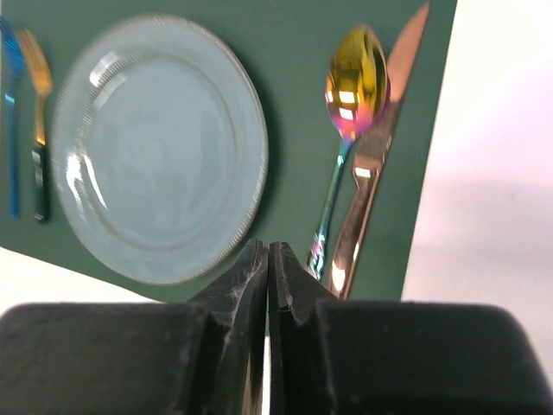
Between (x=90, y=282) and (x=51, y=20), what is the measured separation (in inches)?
10.37

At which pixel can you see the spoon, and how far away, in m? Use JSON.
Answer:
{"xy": [356, 82], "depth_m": 0.213}

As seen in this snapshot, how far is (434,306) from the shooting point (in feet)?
0.11

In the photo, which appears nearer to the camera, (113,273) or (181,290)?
(181,290)

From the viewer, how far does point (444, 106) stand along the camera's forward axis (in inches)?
8.66

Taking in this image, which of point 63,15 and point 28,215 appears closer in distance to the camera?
point 63,15

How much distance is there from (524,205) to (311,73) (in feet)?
0.54

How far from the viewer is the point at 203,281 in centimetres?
29.3

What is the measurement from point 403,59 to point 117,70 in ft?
0.76

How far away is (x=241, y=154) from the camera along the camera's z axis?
255mm

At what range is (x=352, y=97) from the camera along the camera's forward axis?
21.8 cm

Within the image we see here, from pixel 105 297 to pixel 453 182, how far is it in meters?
0.33

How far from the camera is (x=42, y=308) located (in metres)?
0.03

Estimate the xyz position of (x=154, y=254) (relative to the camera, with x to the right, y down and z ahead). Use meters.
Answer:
(-0.104, 0.043, 0.293)

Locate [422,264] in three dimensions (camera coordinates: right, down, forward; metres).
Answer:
(0.101, 0.041, 0.232)

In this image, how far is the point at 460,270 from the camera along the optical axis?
0.22 metres

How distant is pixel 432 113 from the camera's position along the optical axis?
0.728 feet

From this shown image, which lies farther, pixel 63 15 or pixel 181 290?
pixel 63 15
